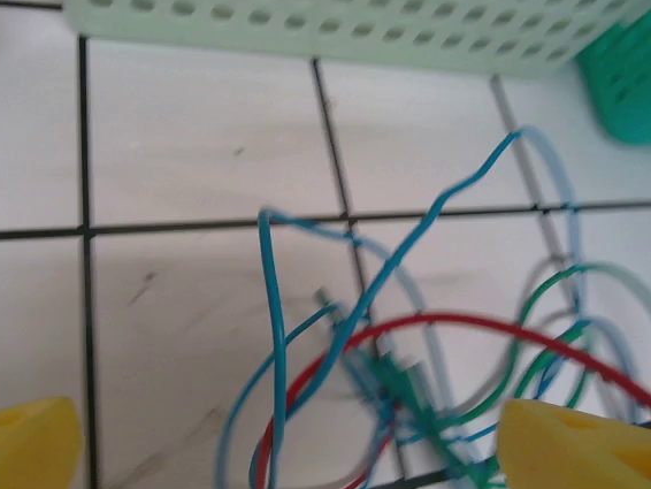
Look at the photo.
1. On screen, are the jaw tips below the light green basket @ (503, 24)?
Yes.
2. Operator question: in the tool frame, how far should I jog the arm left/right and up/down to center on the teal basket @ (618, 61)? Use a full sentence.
It's 16.7 cm right and 5.8 cm up in the gripper's frame.
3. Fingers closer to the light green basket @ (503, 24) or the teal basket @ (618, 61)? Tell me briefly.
That would be the light green basket.
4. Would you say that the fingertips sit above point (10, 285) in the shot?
No.
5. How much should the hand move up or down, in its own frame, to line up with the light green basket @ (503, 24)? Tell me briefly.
Move 7.5 cm up.
